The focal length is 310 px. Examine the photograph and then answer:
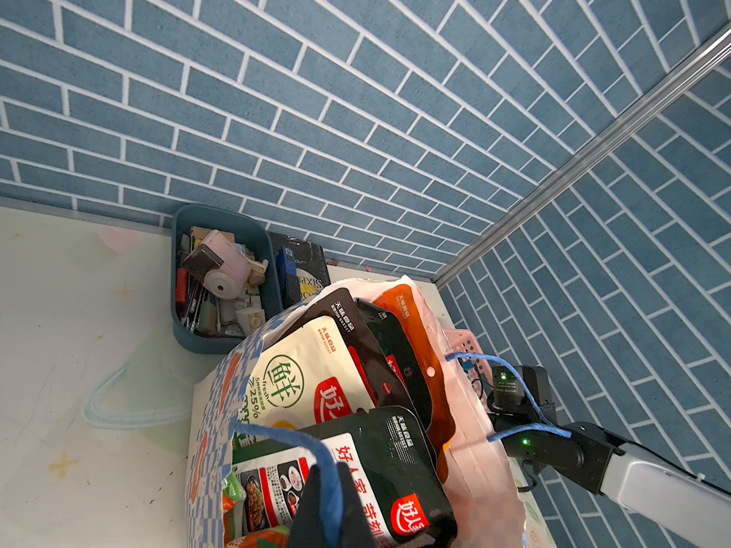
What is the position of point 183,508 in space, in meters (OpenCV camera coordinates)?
(-0.211, 0.254, 0.319)

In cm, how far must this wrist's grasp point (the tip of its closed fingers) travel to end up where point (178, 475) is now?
36.5

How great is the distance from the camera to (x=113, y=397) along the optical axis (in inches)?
13.26

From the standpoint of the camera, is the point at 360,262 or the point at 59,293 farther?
the point at 360,262

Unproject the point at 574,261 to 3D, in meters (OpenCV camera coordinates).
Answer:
(0.465, -0.023, 0.757)

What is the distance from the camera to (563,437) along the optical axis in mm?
400

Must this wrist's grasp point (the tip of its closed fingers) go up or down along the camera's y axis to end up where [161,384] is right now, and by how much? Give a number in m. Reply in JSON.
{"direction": "down", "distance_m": 0.082}

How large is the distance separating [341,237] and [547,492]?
71.8 cm

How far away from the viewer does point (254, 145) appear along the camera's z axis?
0.473 metres

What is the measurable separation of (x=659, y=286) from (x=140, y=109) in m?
0.917

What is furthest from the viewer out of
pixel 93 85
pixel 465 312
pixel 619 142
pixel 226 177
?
pixel 465 312

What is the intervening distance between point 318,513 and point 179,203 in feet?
1.840

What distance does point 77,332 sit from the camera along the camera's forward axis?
35.0 cm

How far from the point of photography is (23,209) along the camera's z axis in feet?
1.282

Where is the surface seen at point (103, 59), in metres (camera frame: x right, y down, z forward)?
(-0.304, -0.233, 0.334)

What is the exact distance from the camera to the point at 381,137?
1.806 ft

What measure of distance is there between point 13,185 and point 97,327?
24.2cm

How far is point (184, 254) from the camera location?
0.476m

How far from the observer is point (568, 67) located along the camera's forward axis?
0.572m

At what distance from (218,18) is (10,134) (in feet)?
0.995

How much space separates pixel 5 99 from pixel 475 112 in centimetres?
66.6

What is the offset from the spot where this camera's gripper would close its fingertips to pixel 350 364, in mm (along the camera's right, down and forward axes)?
(-2, 11, 143)

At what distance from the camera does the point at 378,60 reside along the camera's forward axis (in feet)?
1.475

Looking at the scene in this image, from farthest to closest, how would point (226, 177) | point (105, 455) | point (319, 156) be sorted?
point (319, 156) > point (226, 177) > point (105, 455)

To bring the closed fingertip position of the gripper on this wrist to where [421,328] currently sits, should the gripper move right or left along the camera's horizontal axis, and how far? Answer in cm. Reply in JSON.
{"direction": "right", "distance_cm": 6.0}

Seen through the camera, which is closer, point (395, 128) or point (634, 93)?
point (395, 128)

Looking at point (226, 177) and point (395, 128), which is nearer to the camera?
point (226, 177)
